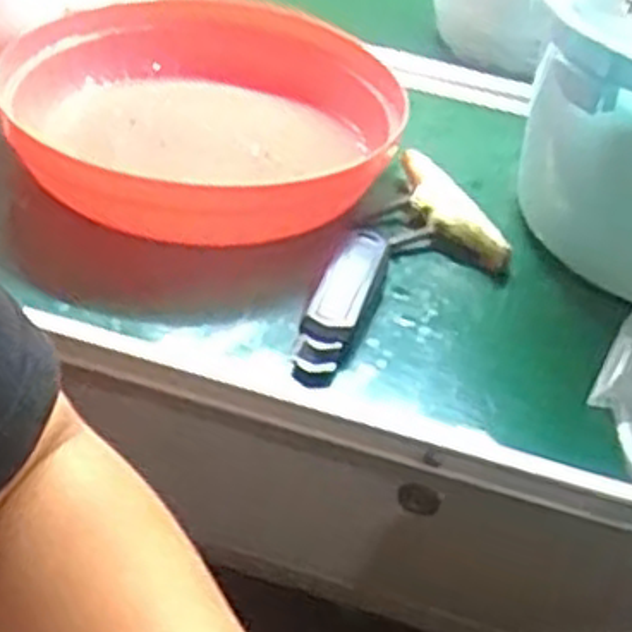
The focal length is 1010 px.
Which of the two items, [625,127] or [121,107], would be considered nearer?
[625,127]

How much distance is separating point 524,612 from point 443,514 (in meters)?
0.073

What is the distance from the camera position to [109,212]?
49.0 cm

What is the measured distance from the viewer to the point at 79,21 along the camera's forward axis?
1.861 ft

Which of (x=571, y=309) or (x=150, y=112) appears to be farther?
(x=150, y=112)

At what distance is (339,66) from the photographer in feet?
1.893

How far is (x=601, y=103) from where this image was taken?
0.434 meters

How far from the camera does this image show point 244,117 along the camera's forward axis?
1.890ft

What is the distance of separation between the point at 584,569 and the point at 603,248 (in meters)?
0.163

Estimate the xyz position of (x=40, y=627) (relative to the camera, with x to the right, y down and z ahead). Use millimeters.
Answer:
(-77, 87, 287)

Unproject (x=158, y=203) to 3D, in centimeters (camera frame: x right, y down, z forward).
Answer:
(-7.3, -5.2, 47.2)

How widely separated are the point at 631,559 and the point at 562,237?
172 mm

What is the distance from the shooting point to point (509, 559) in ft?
1.582

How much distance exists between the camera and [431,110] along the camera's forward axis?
625mm

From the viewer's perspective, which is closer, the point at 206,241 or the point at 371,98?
the point at 206,241

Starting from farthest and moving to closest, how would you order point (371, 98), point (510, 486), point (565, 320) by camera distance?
point (371, 98)
point (565, 320)
point (510, 486)

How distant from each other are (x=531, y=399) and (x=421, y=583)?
0.129 m

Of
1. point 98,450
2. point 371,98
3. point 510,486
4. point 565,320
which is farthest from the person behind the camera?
point 371,98

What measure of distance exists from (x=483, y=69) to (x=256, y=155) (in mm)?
190

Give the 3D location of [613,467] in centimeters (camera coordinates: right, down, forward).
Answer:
(12.5, 6.4, 42.3)

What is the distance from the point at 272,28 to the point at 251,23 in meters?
0.013

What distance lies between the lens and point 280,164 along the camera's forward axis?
1.821ft

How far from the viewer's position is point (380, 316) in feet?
1.553
